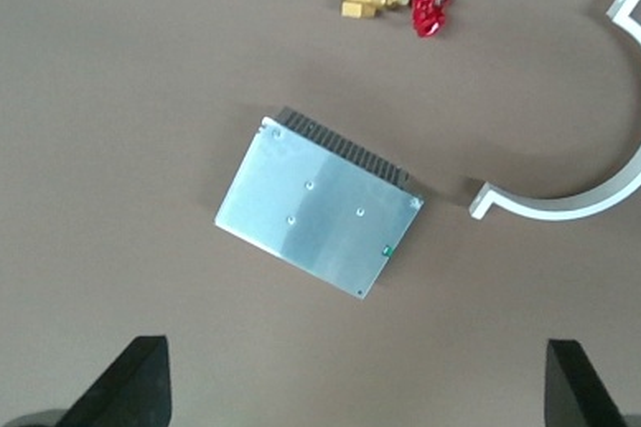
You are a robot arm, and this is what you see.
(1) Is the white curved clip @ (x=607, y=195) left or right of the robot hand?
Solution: right
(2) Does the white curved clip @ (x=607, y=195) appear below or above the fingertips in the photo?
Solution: above
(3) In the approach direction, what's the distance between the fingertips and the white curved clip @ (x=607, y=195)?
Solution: roughly 30.7 cm
